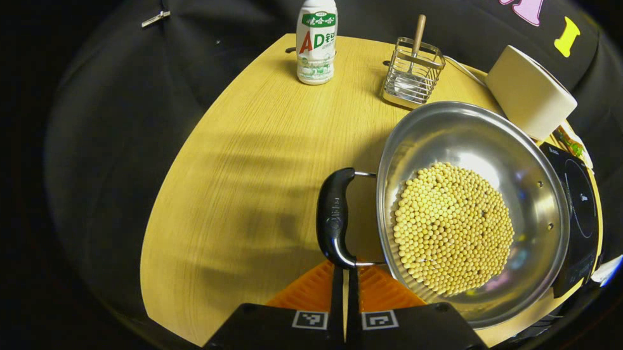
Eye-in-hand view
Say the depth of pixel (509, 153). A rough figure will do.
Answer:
approximately 0.18m
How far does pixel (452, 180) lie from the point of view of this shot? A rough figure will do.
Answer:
approximately 0.21m
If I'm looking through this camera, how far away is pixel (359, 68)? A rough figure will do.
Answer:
approximately 0.34m
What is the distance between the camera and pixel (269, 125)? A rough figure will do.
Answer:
approximately 0.26m
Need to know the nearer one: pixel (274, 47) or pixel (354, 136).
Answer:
pixel (354, 136)
